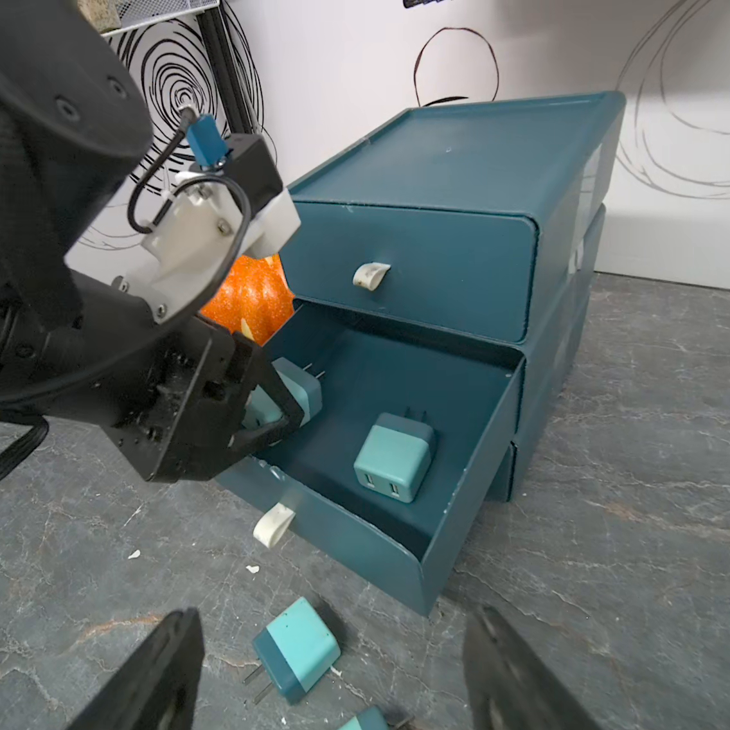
Which direction, left or right, aligns the end effector with the orange pumpkin at x=252, y=303?
Left.
What left-right shift would put the TCP in line with the top drawer at x=457, y=282?
7.1 cm to the right.
From the tips of the fingers, how far forward along the approach axis is the top drawer at x=457, y=282?
About 18.8 cm.
